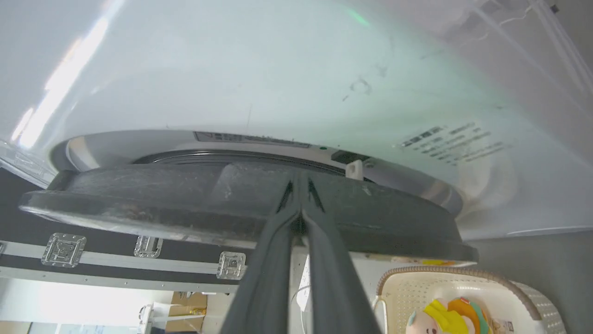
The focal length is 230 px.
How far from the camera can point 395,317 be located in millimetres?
489

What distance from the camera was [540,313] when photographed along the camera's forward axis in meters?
0.264

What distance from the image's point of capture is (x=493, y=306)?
0.422m

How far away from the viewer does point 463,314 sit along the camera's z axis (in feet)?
1.357
